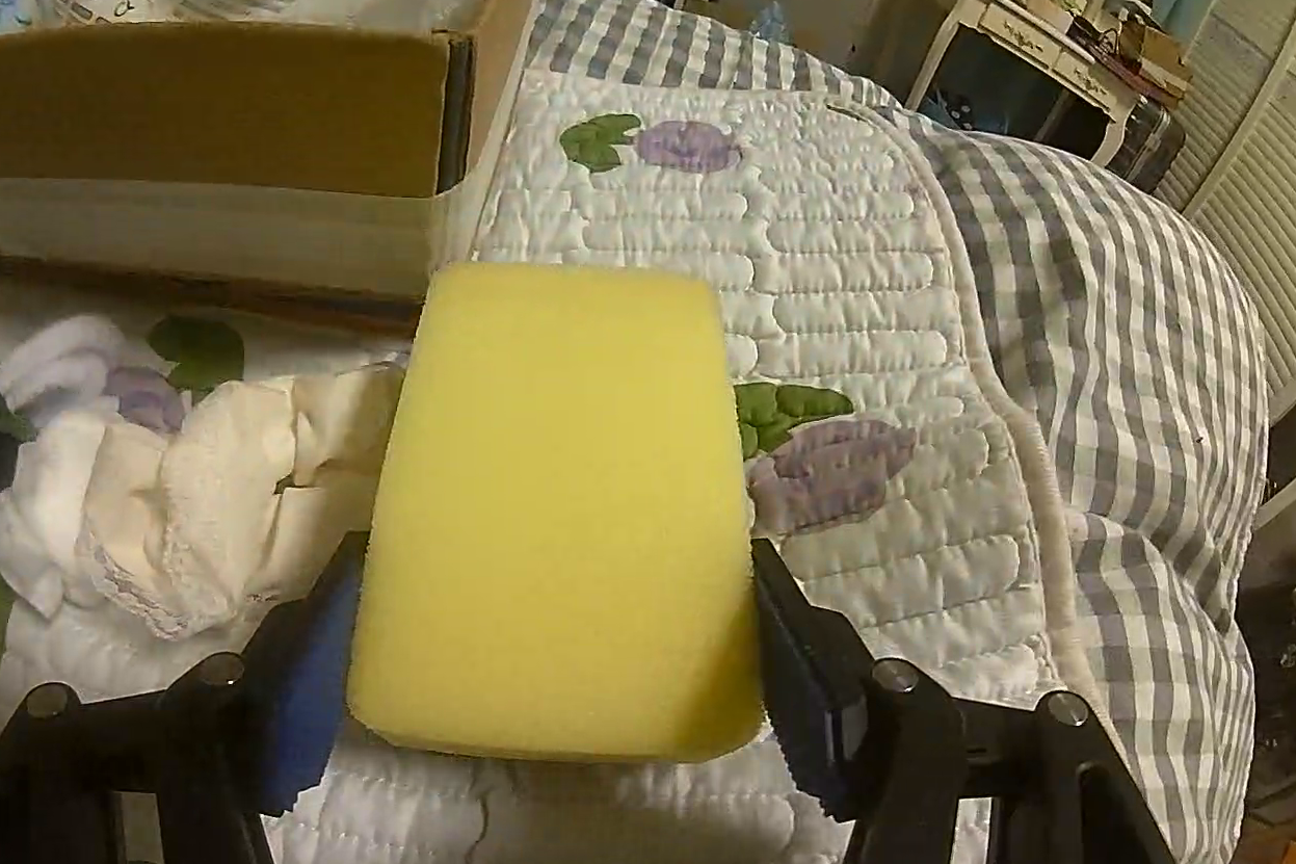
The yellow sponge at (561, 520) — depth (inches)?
roughly 4.3 in
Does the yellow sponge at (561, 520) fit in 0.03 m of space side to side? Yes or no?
no
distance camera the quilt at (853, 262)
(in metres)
roughly 0.194 m
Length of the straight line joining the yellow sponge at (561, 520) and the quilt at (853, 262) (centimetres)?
roughly 14.3 cm
